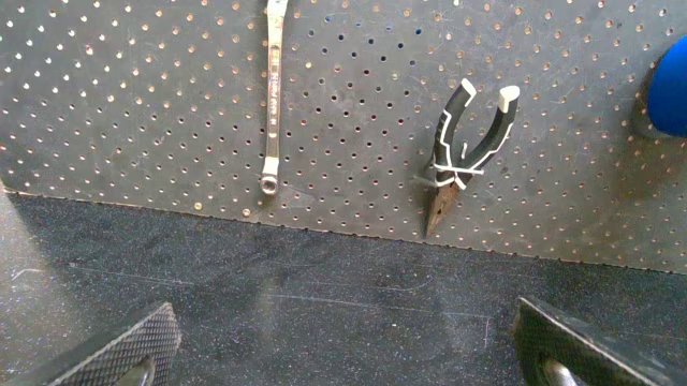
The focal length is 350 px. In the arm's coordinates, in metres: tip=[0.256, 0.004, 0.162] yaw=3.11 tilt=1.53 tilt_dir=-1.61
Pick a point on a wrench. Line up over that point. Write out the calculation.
Wrench: pixel (274, 98)
Going straight down, the gripper lands: below the picture
Error right in the picture ~ -0.065 m
Error up in the picture ~ 0.255 m
Picture right, in the arm's axes = (cos(yaw), sin(yaw)) = (cos(3.11), sin(3.11)) = (-1.000, 0.032)
Picture up, in the arm's axes = (-sin(yaw), cos(yaw)) = (-0.032, -1.000)
Move = error right * picture right + error up * picture up = -0.065 * (-1.000, 0.032) + 0.255 * (-0.032, -1.000) = (0.057, -0.257) m
Target = tip + move = (0.256, 0.004) + (0.057, -0.257) = (0.313, -0.253) m
Distance to move = sqrt(0.057**2 + (-0.257)**2) = 0.263 m
Already lined up (within 0.02 m)? 0.263 >= 0.02, so no
